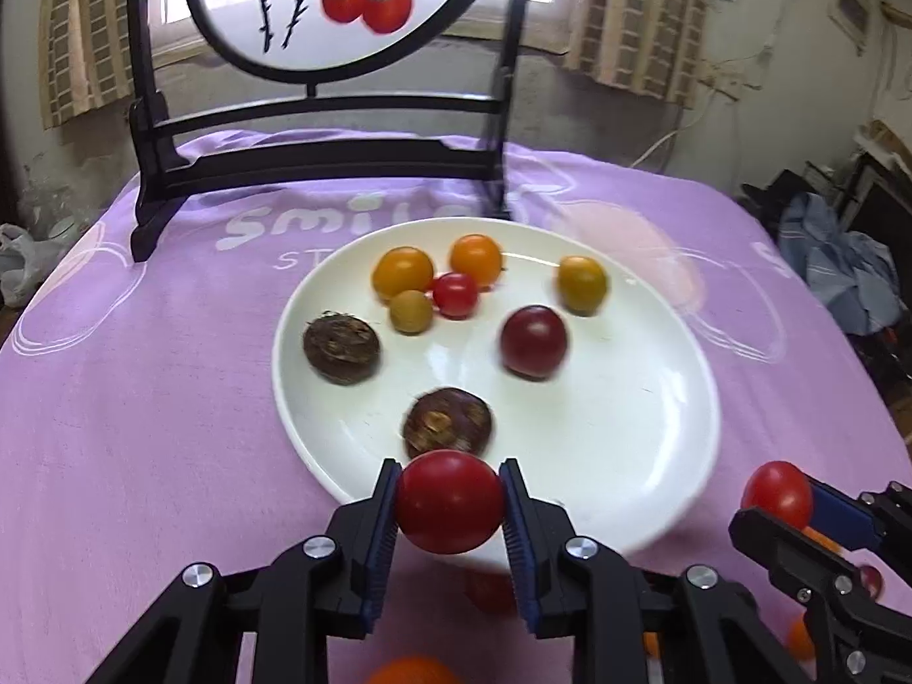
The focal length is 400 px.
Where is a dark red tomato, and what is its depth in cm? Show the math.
Location: (534, 342)
Opposite edges: (522, 378), (545, 305)
Size in pixels = sqrt((545 - 522)^2 + (378 - 305)^2) = 77 px
Physical size ≈ 4.3 cm
Distance from the camera = focal length * physical size / size in pixels = 400 * 4.3 / 77 = 22.3 cm
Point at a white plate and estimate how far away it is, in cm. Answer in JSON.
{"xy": [619, 439], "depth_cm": 21.4}
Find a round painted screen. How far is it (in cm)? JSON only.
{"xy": [322, 157], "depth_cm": 33.2}
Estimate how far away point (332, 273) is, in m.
0.246
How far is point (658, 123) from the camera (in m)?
0.840
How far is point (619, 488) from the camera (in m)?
0.193
